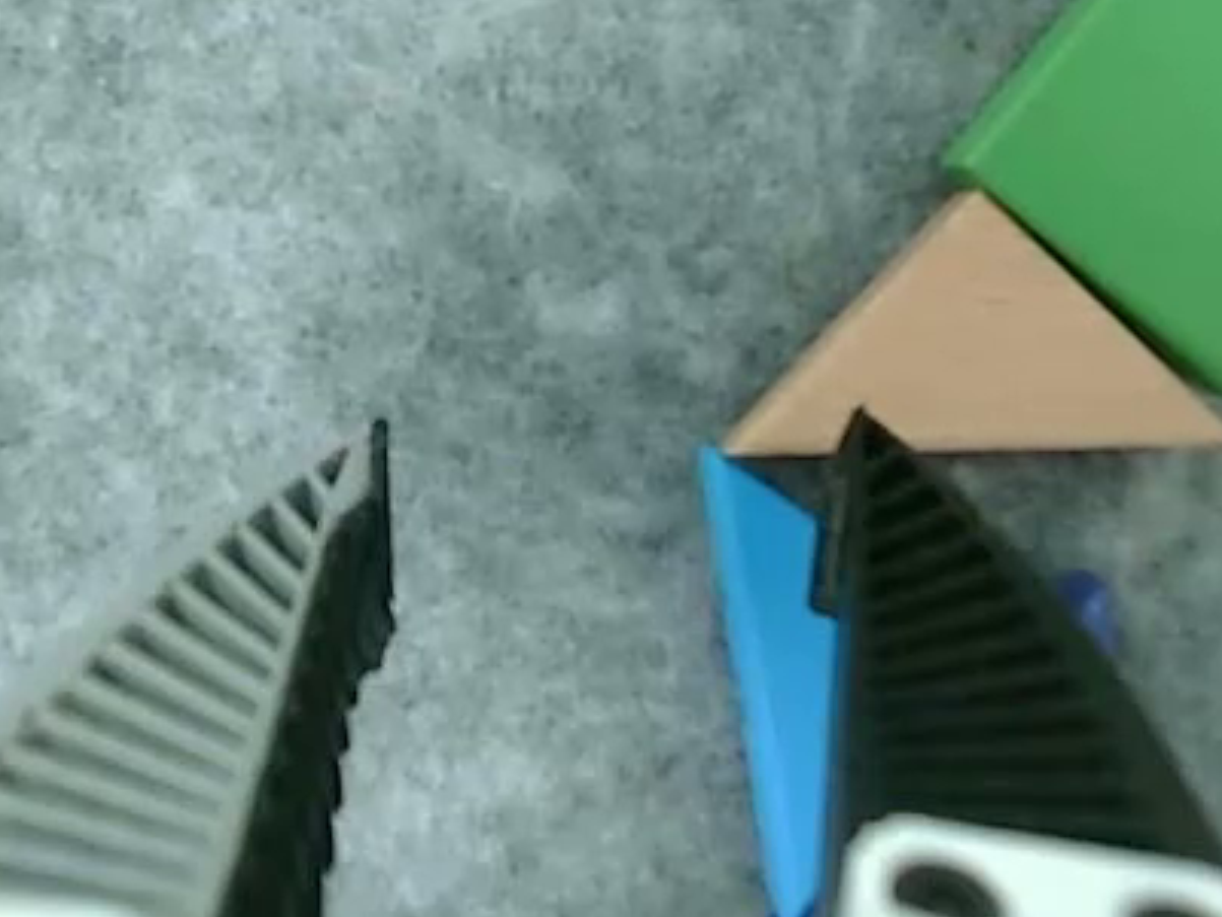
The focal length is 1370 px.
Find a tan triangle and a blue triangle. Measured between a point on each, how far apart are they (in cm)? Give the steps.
Tan triangle: at (991, 351), depth ≈ 12.8 cm
Blue triangle: at (772, 671), depth ≈ 13.2 cm
Difference in the image plane ≈ 3.7 cm
Depth difference = 13.2 - 12.8 = 0.4 cm
Straight-line distance = √(difference in the image plane² + depth difference²) = √(3.7² + 0.4²) = 3.7 cm
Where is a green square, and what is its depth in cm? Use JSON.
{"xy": [1217, 126], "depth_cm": 12.6}
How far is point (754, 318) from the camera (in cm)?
13.8
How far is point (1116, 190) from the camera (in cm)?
12.7
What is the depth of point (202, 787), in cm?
8.1
